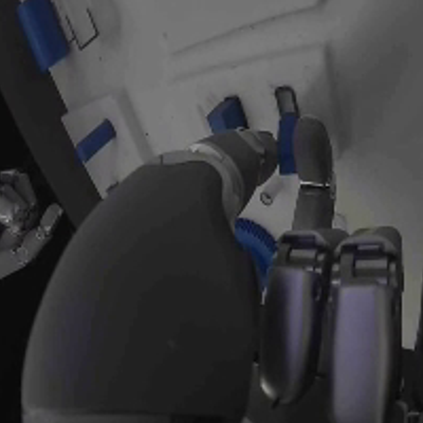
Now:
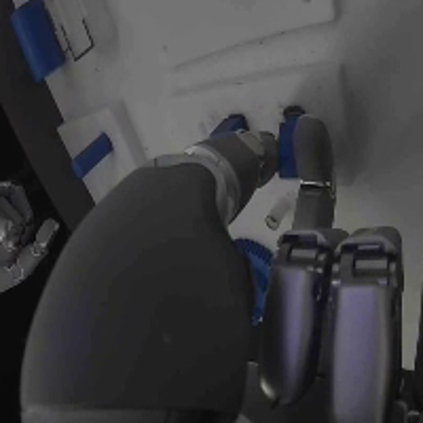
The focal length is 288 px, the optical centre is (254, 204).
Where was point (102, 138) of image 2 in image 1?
[105, 124]
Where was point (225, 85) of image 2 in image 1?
[221, 69]
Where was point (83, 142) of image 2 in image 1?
[86, 129]
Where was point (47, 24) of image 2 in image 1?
[52, 15]
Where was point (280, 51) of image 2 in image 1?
[271, 36]
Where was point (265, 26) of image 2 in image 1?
[257, 13]
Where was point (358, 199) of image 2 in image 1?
[349, 174]
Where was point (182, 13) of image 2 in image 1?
[182, 3]
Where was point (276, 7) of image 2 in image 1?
out of view
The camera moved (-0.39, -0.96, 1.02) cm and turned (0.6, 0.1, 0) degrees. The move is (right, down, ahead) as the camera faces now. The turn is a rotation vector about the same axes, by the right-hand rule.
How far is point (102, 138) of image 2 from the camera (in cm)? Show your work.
Match in image 1: (105, 124)
Lens distortion: too large to triangulate
Depth by eye ≈ 23.1 cm
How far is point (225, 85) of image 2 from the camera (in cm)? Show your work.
Match in image 1: (221, 69)
Lens distortion: too large to triangulate
Depth by eye ≈ 15.2 cm
